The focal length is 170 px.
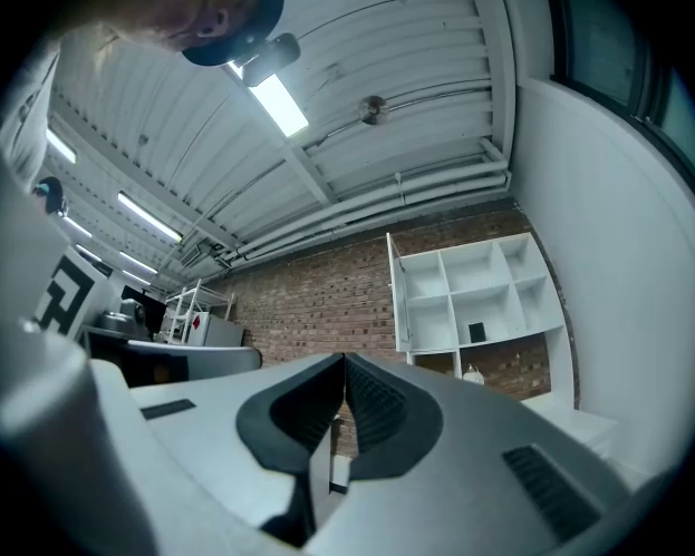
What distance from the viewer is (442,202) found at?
137.7 cm

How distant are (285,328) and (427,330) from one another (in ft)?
4.75

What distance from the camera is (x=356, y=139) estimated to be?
1.25 meters

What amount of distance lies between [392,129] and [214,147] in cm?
174.8

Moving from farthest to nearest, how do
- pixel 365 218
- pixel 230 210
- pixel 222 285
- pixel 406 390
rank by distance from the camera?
pixel 222 285, pixel 230 210, pixel 365 218, pixel 406 390

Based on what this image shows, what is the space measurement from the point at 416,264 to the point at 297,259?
1.53m

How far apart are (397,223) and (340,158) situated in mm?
879

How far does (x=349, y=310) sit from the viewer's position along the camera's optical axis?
1.53m

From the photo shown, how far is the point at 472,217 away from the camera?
1337 mm

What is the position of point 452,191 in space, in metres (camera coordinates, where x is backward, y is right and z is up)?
(-1.227, 0.917, 0.759)

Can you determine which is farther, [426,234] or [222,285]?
[222,285]

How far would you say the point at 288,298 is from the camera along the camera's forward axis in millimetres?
1945

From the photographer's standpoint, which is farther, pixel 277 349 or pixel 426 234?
pixel 277 349

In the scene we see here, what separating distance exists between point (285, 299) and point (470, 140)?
2609 mm

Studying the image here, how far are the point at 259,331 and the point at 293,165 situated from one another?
1909 millimetres

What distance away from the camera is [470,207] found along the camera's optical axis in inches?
54.54

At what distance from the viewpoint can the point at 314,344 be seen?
1.54 m

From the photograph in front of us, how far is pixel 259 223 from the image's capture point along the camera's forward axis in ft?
7.44

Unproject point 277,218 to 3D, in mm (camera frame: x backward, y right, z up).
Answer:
(-2192, -989, 827)

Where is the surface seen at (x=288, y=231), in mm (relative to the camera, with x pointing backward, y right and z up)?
(-1817, -673, 531)

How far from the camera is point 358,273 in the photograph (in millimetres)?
1654

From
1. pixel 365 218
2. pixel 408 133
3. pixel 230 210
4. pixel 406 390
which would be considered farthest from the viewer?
pixel 230 210

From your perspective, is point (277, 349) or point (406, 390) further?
point (277, 349)
